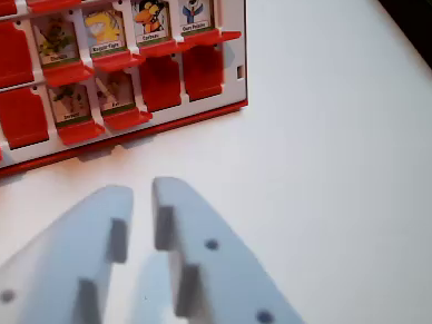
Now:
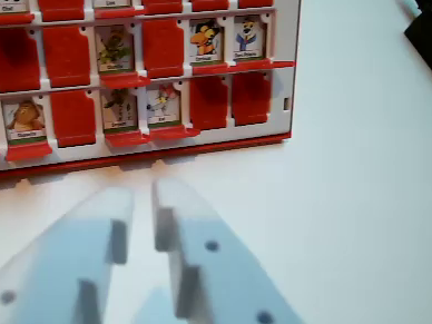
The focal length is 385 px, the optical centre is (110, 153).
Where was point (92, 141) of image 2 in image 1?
[46, 138]
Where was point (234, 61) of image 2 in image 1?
[182, 36]
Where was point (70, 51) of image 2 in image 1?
[8, 49]
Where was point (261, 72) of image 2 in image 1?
[210, 45]
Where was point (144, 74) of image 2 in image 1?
[89, 62]
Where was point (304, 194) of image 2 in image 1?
[266, 162]
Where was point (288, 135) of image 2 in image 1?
[245, 102]
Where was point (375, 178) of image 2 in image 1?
[335, 137]
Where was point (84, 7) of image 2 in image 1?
[15, 0]
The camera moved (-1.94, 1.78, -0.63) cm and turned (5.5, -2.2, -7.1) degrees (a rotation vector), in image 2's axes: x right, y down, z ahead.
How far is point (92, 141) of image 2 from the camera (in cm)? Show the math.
Match in image 1: (46, 138)
Lens distortion: small
Without the rotation = (46, 138) rotated by (-5.5, 2.2, 7.1) degrees = (61, 168)
Shift in x = 61 - 92 = -31 px
Pixels from centre = 61 - 110 = -49 px
Depth = (focal length * move right - pixels from centre * move ahead) / shift = (385 * (-1.94) - (-49) * (-0.63)) / (-31) = (-746.9 - 30.87) / (-31) = -777.77 / (-31) = 25.1 cm
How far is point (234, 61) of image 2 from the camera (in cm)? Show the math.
Match in image 1: (182, 36)
Lens distortion: small
Without the rotation = (182, 36) rotated by (-5.5, 2.2, 7.1) degrees = (207, 85)
Shift in x = 207 - 234 = -27 px
Pixels from centre = 207 - 110 = 97 px
Depth = (focal length * move right - pixels from centre * move ahead) / shift = (385 * (-1.94) - 97 * (-0.63)) / (-27) = (-746.9 - (-61.11)) / (-27) = -685.79 / (-27) = 25.4 cm
